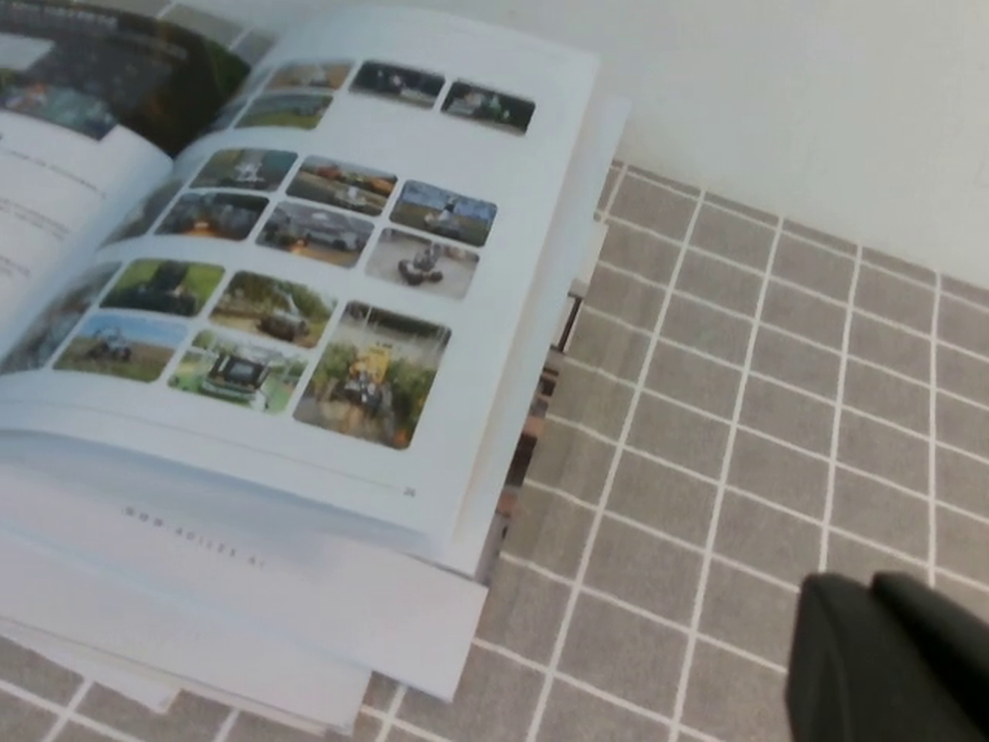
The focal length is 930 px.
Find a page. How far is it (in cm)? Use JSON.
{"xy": [294, 325], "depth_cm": 33.7}
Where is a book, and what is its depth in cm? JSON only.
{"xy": [275, 285], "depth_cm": 34.8}
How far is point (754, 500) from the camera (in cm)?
42.2
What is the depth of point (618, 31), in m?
0.508
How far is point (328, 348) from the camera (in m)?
0.333
